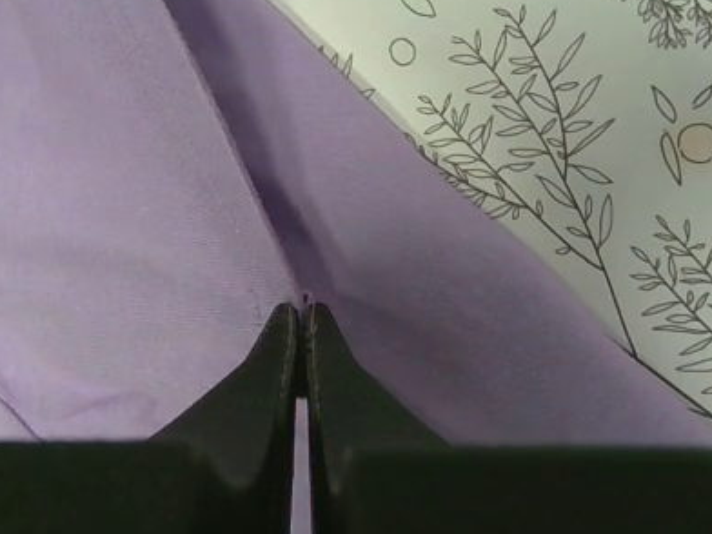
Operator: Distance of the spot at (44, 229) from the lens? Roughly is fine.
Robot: Around 8 in
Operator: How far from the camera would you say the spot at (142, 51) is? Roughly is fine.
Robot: Around 7 in
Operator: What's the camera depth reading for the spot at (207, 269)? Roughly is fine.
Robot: Around 7 in
